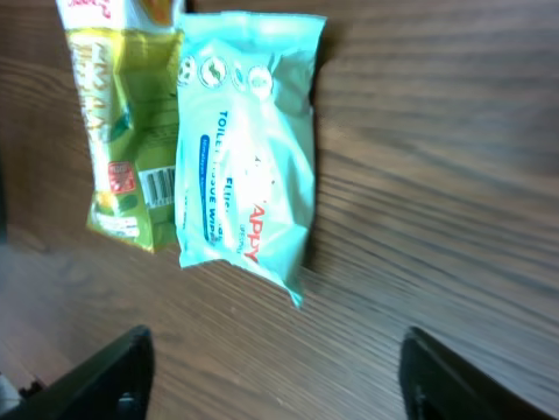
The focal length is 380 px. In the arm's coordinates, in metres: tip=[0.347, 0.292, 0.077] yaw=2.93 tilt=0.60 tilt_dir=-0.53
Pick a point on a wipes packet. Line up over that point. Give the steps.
Wipes packet: pixel (246, 144)
Spot straight below the gripper: (382, 248)
Offset right in the image ≈ -0.050 m
Offset up in the image ≈ 0.043 m
Image right, in the arm's axes = (cos(yaw), sin(yaw)) = (cos(2.93), sin(2.93)) = (-0.978, 0.210)
Image up, in the arm's axes = (-sin(yaw), cos(yaw)) = (-0.210, -0.978)
Move = offset right × image right + offset up × image up = -0.050 × (-0.978, 0.210) + 0.043 × (-0.210, -0.978) = (0.040, -0.053) m
Target = tip + move = (0.347, 0.292) + (0.040, -0.053) = (0.387, 0.239) m
Distance to move = √(0.040² + (-0.053)²) = 0.066 m
Lined up to begin with (within 0.02 m)? 0.066 ≥ 0.02, so no
